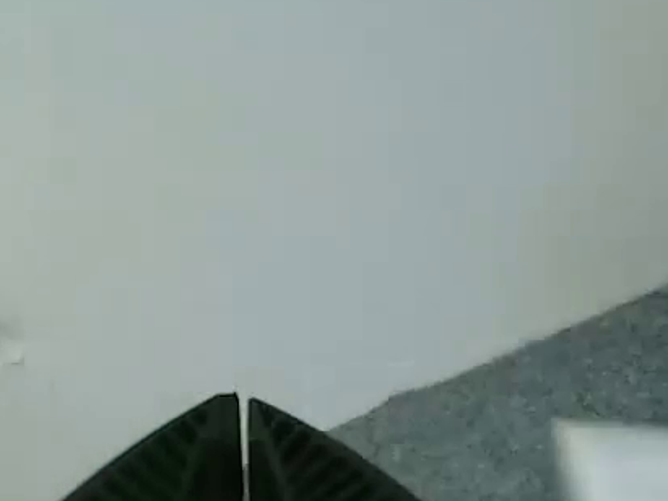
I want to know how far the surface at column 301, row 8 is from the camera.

About 17.9 in.

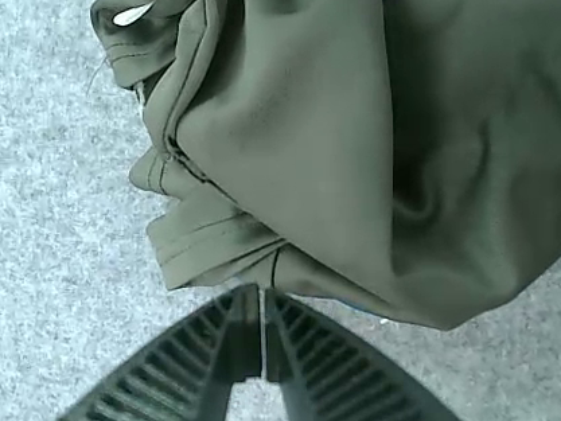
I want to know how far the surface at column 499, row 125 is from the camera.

About 7.9 in.

